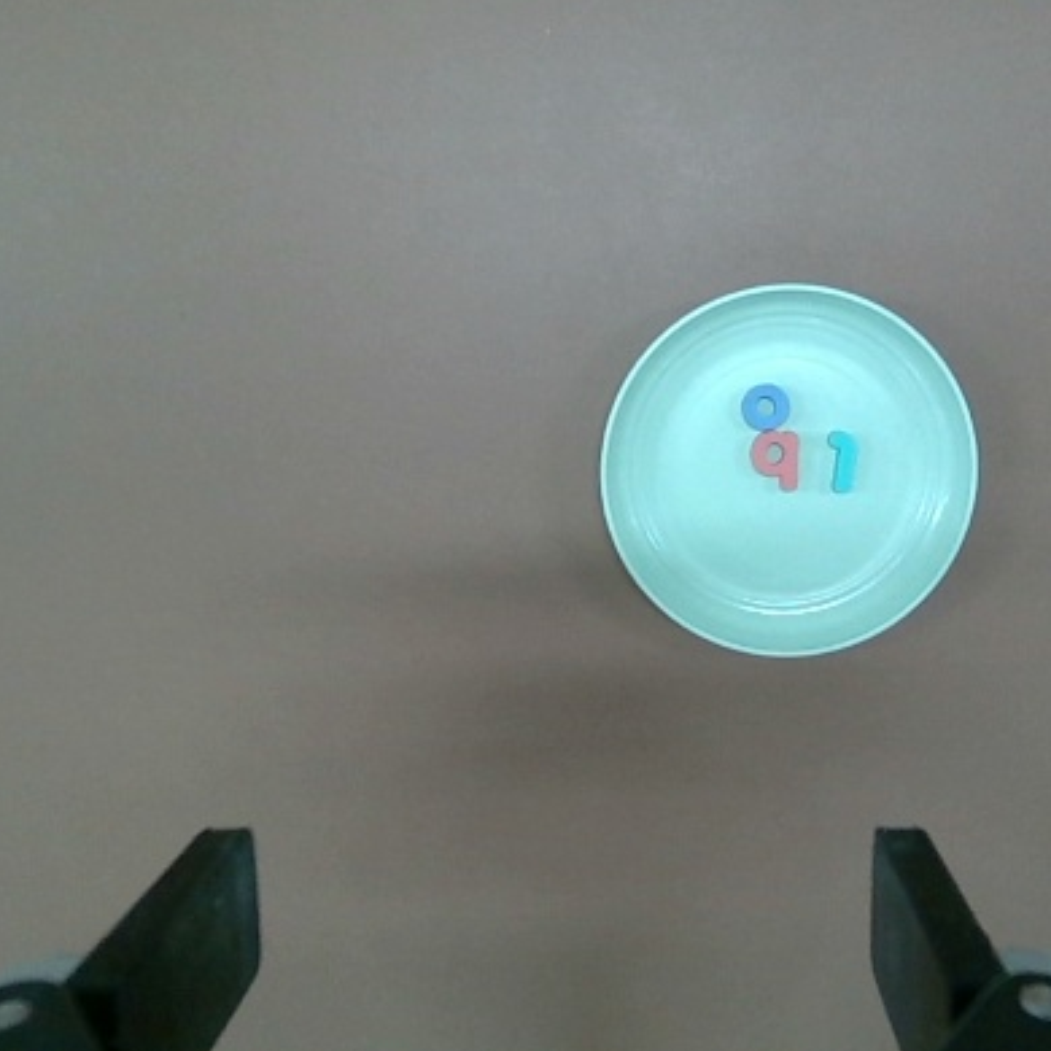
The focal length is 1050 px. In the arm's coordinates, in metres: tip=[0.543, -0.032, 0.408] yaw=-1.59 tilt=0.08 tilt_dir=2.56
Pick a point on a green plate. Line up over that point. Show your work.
Green plate: at (790, 451)
Going straight down, the gripper lands at: (646, 456)
Offset right in the image ≈ 0.077 m
Offset up in the image ≈ 0.001 m
Image right, in the arm's axes = (cos(yaw), sin(yaw)) = (cos(-1.59), sin(-1.59)) = (-0.019, -1.000)
Image up, in the arm's axes = (-sin(yaw), cos(yaw)) = (1.000, -0.019)
Move = offset right × image right + offset up × image up = 0.077 × (-0.019, -1.000) + 0.001 × (1.000, -0.019) = (0.000, -0.077) m
New position = tip + move = (0.543, -0.032) + (0.000, -0.077) = (0.543, -0.109) m
Length of the move = √(0.000² + (-0.077)²) = 0.077 m
Already lined up (within 0.02 m)? 0.077 ≥ 0.02, so no
